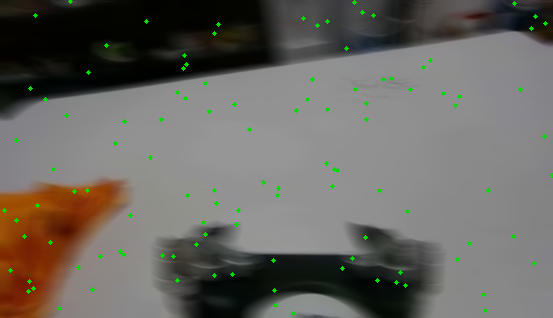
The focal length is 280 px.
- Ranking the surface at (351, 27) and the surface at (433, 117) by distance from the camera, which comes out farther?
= surface at (351, 27)
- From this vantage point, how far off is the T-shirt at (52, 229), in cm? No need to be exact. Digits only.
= 35
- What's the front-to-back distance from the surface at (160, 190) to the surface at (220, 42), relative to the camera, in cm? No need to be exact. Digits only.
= 145
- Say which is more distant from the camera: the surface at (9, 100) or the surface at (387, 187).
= surface at (9, 100)
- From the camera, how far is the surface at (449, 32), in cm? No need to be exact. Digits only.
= 183
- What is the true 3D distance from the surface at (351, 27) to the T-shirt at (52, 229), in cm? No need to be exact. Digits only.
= 193
